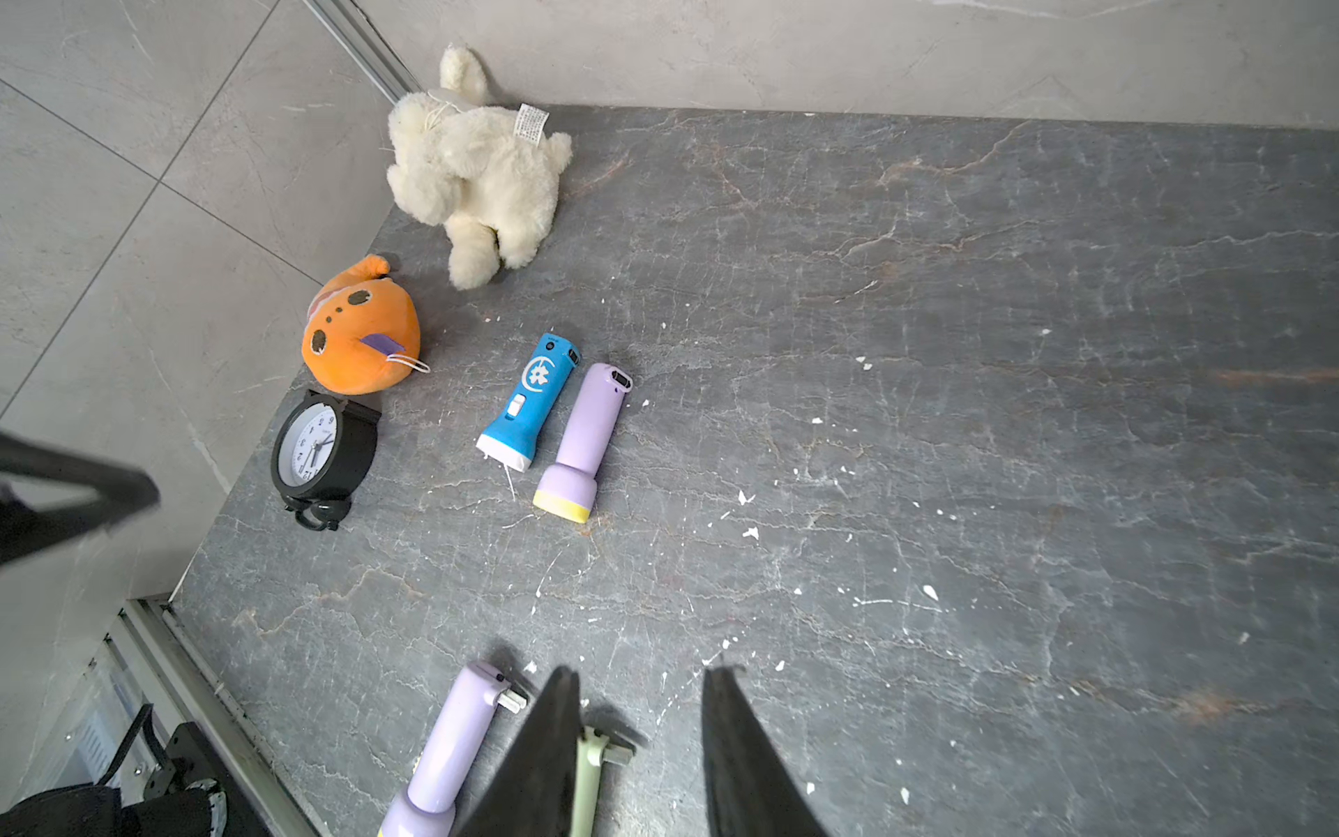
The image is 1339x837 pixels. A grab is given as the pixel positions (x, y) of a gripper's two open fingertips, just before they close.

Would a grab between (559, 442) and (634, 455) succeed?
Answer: Yes

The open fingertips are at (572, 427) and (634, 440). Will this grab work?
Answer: Yes

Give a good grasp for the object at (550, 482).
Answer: [[554, 448], [646, 437]]

